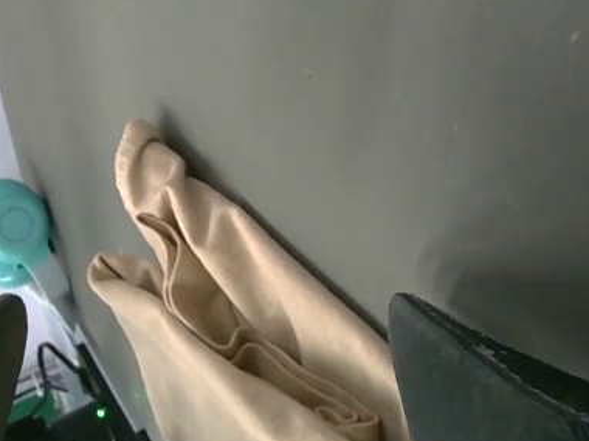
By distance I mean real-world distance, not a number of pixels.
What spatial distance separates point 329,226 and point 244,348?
0.075 m

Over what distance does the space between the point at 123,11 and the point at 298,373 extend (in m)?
0.172

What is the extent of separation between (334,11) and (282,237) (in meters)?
0.083

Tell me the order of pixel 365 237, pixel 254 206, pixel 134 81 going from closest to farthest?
pixel 365 237, pixel 254 206, pixel 134 81

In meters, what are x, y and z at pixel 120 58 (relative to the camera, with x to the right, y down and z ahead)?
(-0.083, -0.078, 0.282)

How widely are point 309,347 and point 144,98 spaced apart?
13.9 centimetres

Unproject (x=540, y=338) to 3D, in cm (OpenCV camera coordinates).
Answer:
(5.2, 2.5, 13.5)

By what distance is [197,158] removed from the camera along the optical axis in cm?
24.8

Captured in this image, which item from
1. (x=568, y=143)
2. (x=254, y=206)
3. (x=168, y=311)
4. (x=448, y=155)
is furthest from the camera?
(x=168, y=311)

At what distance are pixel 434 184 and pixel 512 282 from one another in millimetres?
27

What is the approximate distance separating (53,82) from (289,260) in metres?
0.282

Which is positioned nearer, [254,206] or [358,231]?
[358,231]

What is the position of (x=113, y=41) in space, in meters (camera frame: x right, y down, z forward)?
(-0.086, -0.086, 0.282)

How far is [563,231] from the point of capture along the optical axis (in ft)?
0.399

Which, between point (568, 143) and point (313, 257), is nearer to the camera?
point (568, 143)

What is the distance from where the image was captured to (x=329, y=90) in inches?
6.45

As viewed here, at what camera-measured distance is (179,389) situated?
11.22 inches

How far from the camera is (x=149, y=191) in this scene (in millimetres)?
248

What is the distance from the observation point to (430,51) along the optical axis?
0.436 ft

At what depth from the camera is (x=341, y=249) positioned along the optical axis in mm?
184

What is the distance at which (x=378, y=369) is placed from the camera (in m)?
0.182

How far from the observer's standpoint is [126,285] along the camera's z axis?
0.944 ft

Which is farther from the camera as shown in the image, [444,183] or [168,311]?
[168,311]
